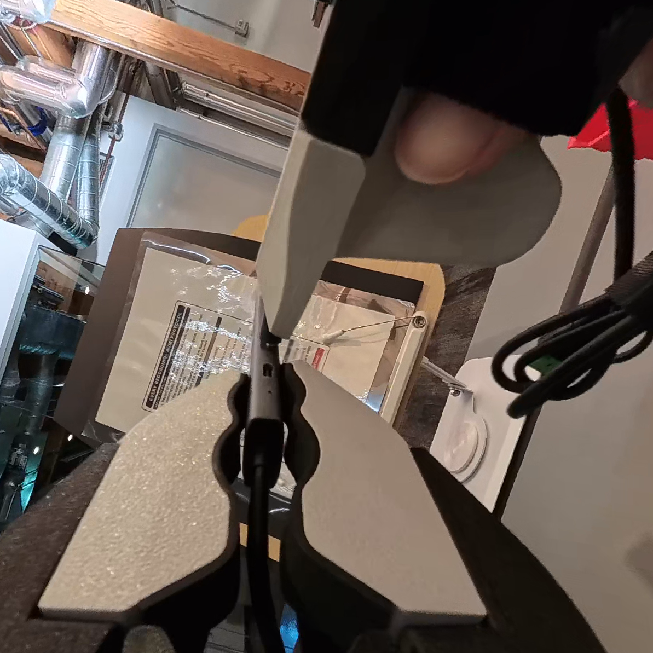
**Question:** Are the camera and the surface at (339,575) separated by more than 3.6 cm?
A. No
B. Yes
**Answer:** B. Yes

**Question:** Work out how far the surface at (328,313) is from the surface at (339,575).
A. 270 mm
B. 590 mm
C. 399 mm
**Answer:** C. 399 mm

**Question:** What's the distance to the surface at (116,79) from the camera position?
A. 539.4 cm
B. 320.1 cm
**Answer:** B. 320.1 cm

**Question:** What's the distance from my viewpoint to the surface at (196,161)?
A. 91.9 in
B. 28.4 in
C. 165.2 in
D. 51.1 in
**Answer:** C. 165.2 in

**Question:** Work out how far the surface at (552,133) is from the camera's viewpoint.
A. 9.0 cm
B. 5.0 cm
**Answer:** A. 9.0 cm

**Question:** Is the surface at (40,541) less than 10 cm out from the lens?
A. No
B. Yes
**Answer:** B. Yes

